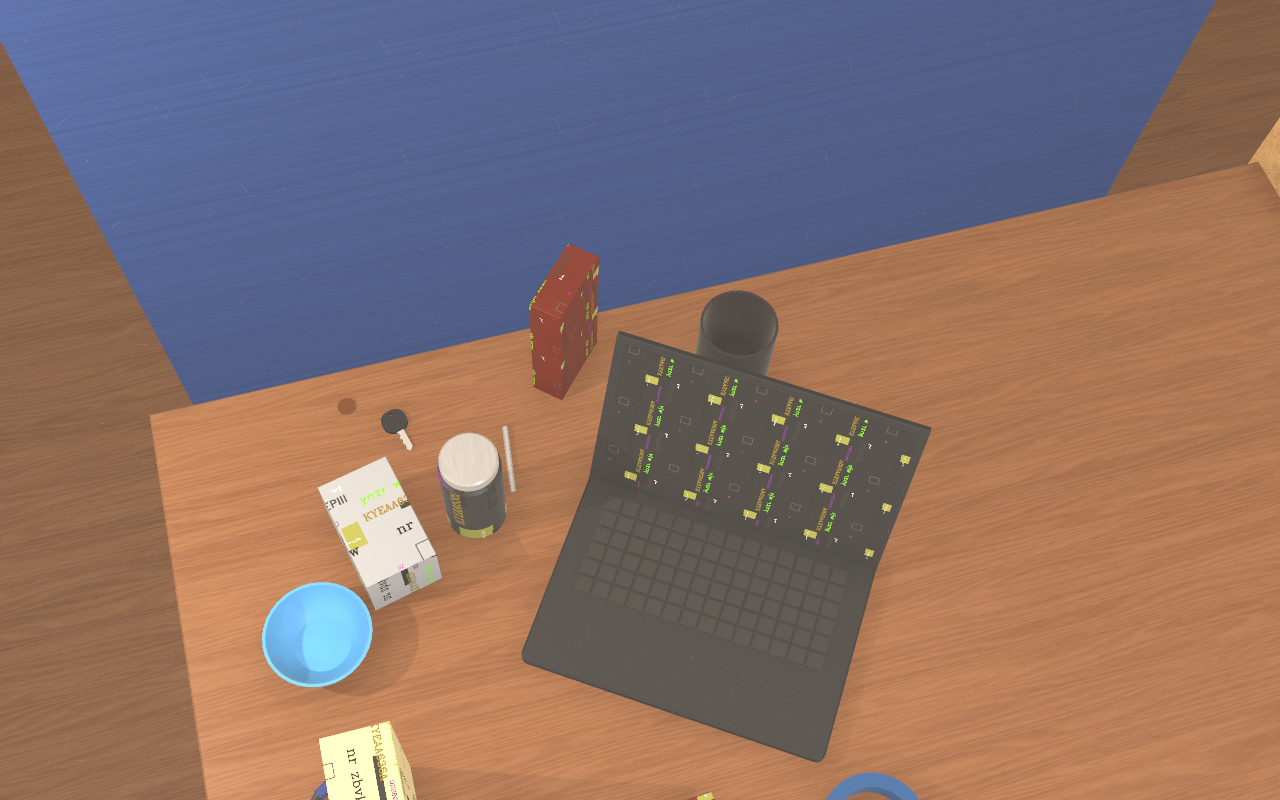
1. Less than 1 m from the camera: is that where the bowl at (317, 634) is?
No.
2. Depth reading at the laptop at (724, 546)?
1.47 m.
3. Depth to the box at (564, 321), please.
1.42 m.
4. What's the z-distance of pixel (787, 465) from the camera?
1.42 m.
